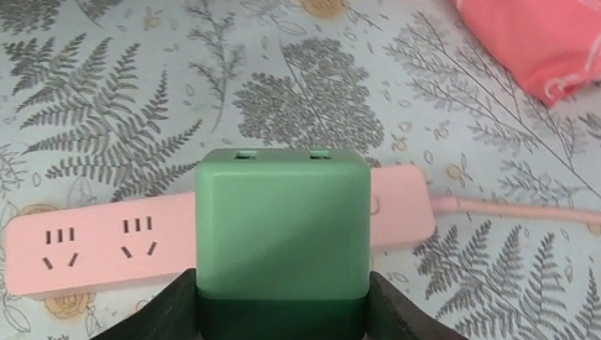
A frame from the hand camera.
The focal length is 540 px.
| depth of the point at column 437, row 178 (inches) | 12.9 |
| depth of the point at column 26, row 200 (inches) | 12.4 |
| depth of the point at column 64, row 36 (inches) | 14.2 |
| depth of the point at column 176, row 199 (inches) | 11.3 |
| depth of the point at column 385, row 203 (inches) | 11.4 |
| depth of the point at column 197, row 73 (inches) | 13.8 |
